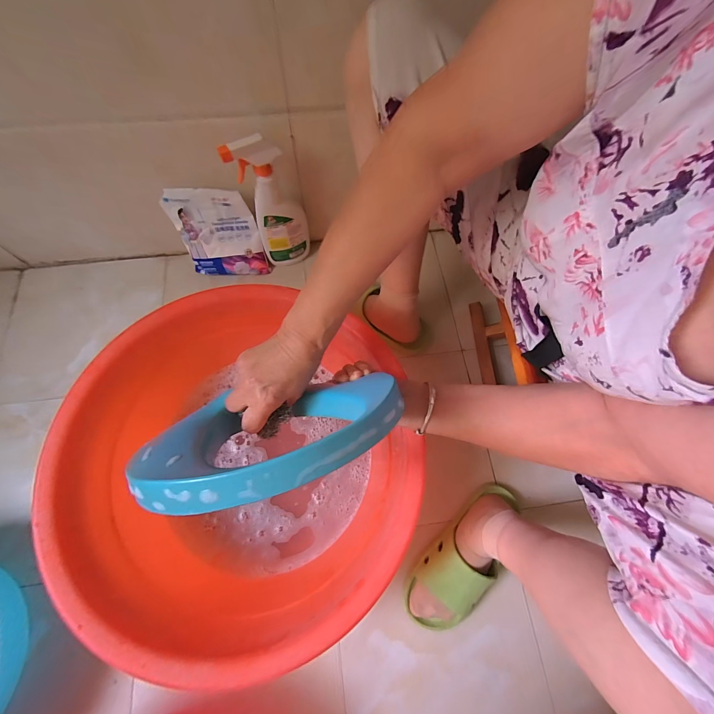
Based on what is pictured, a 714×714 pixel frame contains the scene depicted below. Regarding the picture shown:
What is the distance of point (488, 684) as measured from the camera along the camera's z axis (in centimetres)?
48.5

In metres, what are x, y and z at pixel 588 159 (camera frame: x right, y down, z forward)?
(0.148, -0.127, 0.204)

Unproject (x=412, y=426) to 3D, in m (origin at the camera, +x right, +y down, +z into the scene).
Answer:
(0.059, 0.074, 0.343)

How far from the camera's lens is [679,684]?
170 millimetres

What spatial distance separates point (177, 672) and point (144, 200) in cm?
69.5

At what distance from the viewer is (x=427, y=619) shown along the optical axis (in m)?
0.477

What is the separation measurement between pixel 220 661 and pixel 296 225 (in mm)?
641

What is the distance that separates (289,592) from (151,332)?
1.324ft

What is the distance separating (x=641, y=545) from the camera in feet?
0.723

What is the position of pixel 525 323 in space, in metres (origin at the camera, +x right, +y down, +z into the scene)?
(0.189, -0.037, 0.359)

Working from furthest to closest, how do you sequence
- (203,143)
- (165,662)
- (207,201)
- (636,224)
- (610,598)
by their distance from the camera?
(207,201), (203,143), (165,662), (610,598), (636,224)

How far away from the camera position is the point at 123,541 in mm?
411

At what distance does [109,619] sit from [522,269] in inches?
23.03

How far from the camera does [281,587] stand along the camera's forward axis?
452 mm

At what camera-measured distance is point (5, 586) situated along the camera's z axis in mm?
491

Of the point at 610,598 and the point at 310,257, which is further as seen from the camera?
the point at 310,257

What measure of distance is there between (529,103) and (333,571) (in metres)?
0.514

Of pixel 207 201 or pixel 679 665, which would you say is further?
pixel 207 201

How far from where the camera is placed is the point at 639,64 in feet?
0.492

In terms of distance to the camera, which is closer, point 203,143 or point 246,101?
point 246,101

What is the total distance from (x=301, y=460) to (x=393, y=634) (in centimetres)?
47.3

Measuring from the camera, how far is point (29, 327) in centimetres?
65.7

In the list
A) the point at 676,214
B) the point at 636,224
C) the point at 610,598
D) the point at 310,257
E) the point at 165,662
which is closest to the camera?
the point at 676,214
